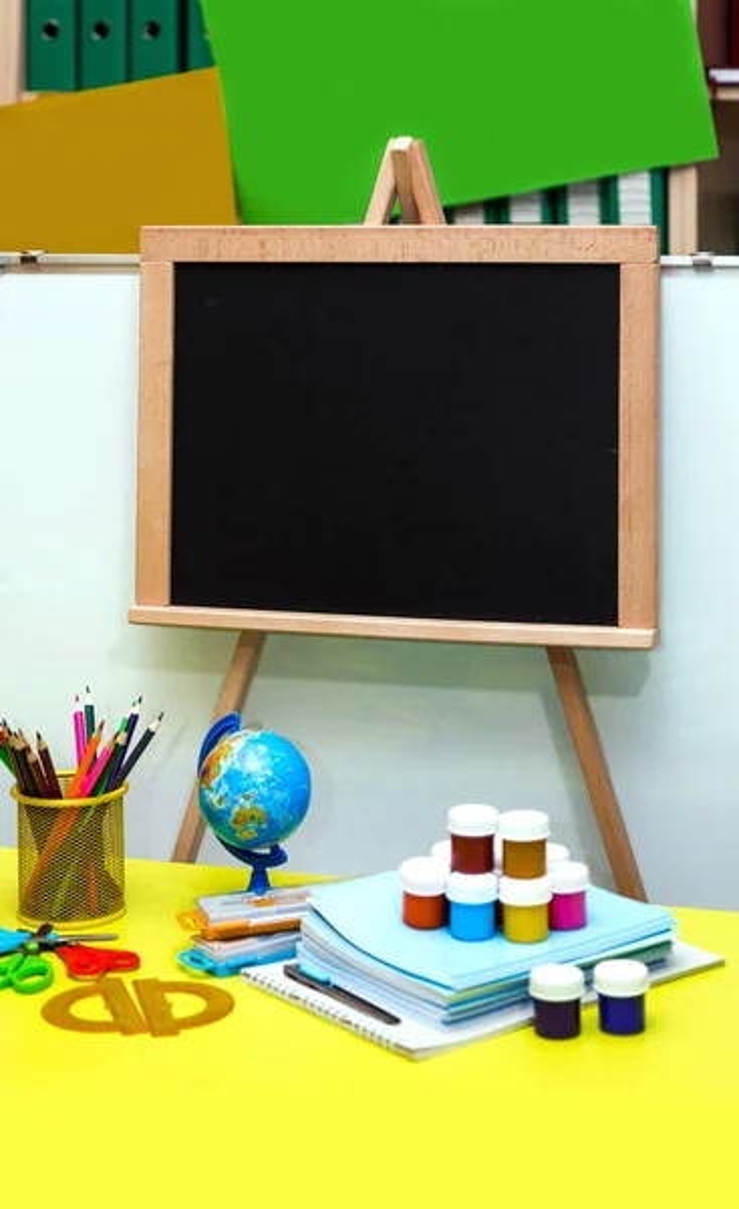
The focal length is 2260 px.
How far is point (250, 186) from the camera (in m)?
2.155
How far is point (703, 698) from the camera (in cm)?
194.4
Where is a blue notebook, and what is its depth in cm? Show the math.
Pixel: (450, 960)
Edge pixels: (305, 939), (667, 944)
Apparent span = sqrt((667 - 305)^2 + (944 - 939)^2) = 362 px
Real span: about 22.6 cm
Depth = focal length * real span / apparent span = 2260 * 22.6 / 362 = 141.1 cm
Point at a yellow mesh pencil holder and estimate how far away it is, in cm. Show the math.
Pixel: (71, 859)
Edge pixels: (69, 929), (73, 774)
Apparent span = sqrt((73 - 69)^2 + (929 - 774)^2) = 155 px
Real span: about 10.9 cm
Depth = focal length * real span / apparent span = 2260 * 10.9 / 155 = 158.9 cm
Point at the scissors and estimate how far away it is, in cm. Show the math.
Pixel: (85, 954)
Edge pixels: (33, 939), (137, 968)
Apparent span = sqrt((137 - 33)^2 + (968 - 939)^2) = 108 px
Real span: about 7.1 cm
Depth = focal length * real span / apparent span = 2260 * 7.1 / 108 = 148.6 cm
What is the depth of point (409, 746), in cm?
201.4
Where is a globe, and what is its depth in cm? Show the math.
Pixel: (254, 790)
Edge pixels: (250, 863), (258, 732)
Apparent span = sqrt((258 - 250)^2 + (863 - 732)^2) = 131 px
Real span: about 8.9 cm
Depth = focal length * real span / apparent span = 2260 * 8.9 / 131 = 153.5 cm
